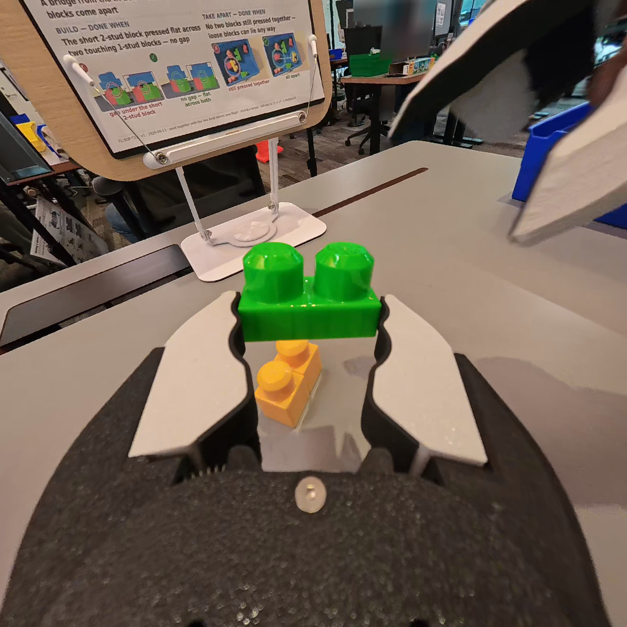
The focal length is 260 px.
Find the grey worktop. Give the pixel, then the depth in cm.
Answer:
(475,305), 29.5 cm

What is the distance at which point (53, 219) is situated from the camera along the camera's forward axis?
120.4 cm

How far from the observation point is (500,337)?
26.2cm

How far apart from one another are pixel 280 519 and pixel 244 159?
1.176 metres

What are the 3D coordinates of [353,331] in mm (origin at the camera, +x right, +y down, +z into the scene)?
(19, 9, 124)

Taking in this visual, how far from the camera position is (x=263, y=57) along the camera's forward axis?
0.315m

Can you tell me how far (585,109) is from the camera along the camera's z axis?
43.0 cm

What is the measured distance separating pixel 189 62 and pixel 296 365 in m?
0.337

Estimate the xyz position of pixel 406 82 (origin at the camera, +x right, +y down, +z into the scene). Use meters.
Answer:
(0.640, -1.587, 1.806)

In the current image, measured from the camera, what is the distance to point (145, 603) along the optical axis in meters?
0.037

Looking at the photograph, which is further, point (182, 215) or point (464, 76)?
point (182, 215)

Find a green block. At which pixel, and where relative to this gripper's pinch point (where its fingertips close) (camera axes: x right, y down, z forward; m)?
(308, 305), offset (-0.002, 0.006, -0.029)

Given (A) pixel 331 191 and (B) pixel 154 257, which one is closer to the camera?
(B) pixel 154 257

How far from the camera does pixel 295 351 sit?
211 millimetres

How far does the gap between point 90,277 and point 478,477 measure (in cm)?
55.9

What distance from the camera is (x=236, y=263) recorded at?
401mm

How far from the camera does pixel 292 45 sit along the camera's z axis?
0.328 metres

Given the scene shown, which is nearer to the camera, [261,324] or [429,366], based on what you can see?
[429,366]

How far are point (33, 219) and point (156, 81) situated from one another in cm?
90.7
